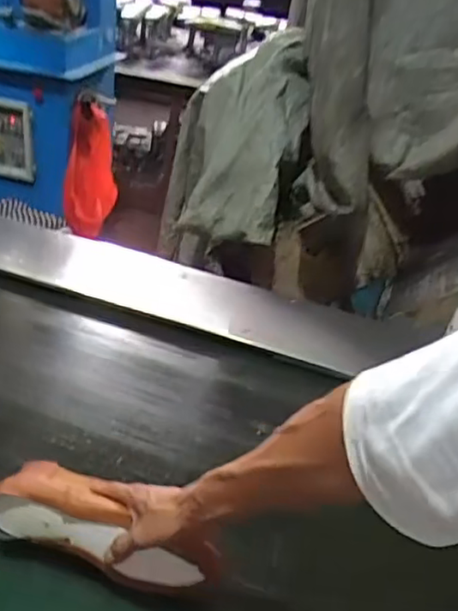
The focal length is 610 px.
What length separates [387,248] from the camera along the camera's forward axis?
5.204 ft

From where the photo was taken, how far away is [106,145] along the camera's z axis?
8.159ft

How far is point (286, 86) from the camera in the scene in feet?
5.21

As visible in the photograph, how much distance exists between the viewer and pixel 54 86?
2288 millimetres

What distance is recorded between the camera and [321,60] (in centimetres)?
131.7

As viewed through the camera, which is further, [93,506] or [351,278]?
[351,278]

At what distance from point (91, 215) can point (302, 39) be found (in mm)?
1060

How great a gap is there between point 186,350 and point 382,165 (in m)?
0.62

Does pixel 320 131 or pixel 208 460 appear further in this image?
pixel 320 131

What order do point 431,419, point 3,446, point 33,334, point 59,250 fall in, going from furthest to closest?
point 59,250
point 33,334
point 3,446
point 431,419

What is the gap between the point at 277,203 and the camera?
4.954 ft

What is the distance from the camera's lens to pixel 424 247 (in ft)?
4.99

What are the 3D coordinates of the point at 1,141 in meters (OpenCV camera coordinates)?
(-0.834, -0.584, 2.294)

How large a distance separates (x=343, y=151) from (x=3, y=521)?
3.386ft

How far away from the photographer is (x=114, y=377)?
40.25 inches

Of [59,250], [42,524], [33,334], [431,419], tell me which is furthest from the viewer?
[59,250]

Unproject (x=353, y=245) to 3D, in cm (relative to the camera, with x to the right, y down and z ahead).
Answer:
(27.1, -12.3, 146.8)

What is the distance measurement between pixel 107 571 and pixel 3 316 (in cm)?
65.0

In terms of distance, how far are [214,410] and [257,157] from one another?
28.58 inches

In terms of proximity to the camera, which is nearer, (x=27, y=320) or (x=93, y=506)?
(x=93, y=506)

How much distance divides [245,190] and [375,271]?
0.40 meters

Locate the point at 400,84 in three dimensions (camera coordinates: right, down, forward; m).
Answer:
(0.322, -0.412, 1.343)

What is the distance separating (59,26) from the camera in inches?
89.69
